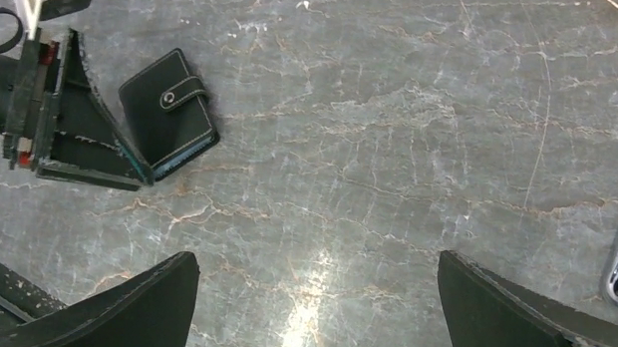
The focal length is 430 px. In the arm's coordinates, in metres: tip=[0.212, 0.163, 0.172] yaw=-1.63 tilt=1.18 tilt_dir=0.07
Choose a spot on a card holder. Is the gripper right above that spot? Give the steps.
Card holder: pixel (162, 94)
Where the gripper would land: (392, 295)
Gap right in the image ≈ -0.190 m
Gap up in the image ≈ 0.178 m
Image right, in the arm's axes = (cos(yaw), sin(yaw)) = (cos(-1.63), sin(-1.63)) = (-0.059, -0.998)
Image up, in the arm's axes = (-sin(yaw), cos(yaw)) = (0.998, -0.059)
Move = gap right * image right + gap up * image up = -0.190 * (-0.059, -0.998) + 0.178 * (0.998, -0.059) = (0.189, 0.179) m
New position = tip + move = (0.212, 0.163) + (0.189, 0.179) = (0.401, 0.342) m
Distance to move = sqrt(0.189^2 + 0.179^2) = 0.260 m
Lined up (within 0.02 m)? 0.260 >= 0.02, so no
